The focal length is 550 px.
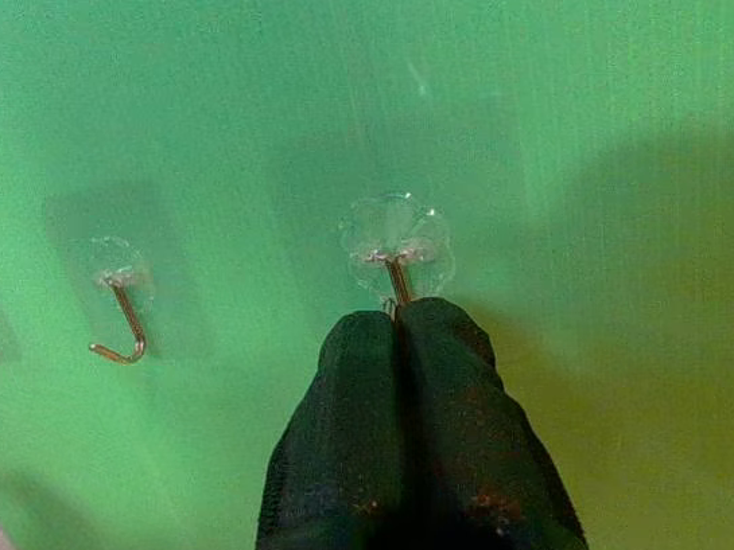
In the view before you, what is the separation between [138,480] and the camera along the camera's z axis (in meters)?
0.23

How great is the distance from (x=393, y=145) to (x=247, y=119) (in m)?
0.04

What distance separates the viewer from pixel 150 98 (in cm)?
14.1

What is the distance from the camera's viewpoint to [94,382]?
211mm

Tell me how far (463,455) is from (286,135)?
9.1 cm

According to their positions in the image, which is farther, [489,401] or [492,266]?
[492,266]

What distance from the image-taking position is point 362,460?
0.197 ft

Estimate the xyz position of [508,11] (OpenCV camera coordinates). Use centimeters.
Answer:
(2.6, -4.8, 10.1)

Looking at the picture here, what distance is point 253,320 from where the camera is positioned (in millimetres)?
157

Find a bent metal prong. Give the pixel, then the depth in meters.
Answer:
(396, 254), 0.128 meters

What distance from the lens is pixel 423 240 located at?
12.4 centimetres

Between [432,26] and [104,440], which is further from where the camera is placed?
[104,440]

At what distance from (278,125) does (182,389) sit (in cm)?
10.4

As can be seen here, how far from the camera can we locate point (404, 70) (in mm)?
112

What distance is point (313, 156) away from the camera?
0.13 meters

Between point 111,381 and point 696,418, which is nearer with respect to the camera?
point 696,418

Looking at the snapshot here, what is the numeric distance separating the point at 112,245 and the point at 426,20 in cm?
12.0

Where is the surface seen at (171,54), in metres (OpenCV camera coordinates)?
(-0.048, -0.055, 0.133)
